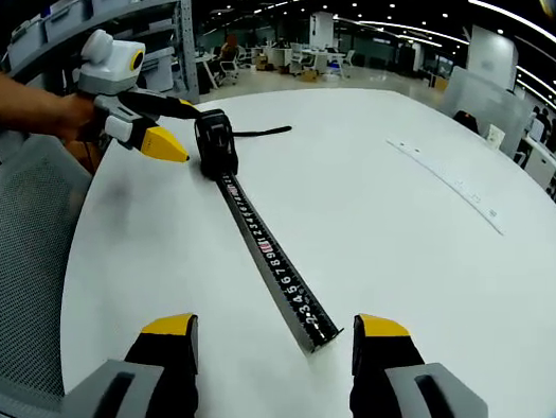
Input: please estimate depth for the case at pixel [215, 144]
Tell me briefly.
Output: 273 mm.
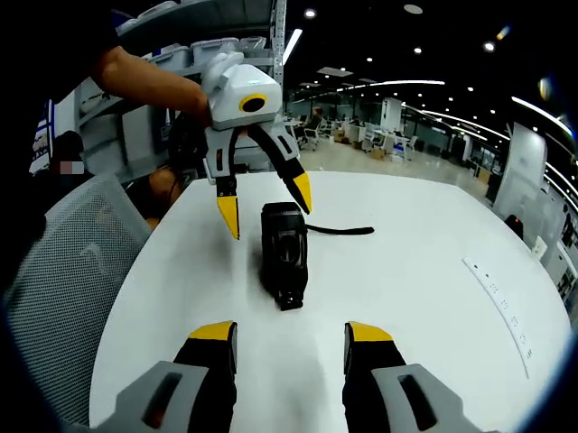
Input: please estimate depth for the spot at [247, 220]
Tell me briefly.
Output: 338 mm.
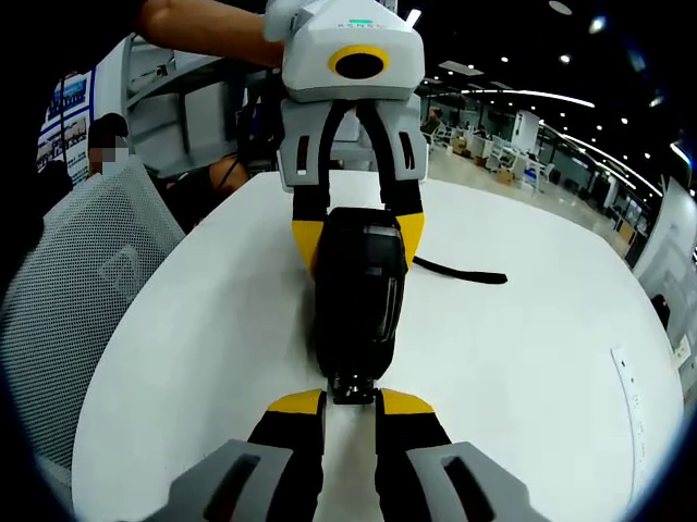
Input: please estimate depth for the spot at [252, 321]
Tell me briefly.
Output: 171 mm.
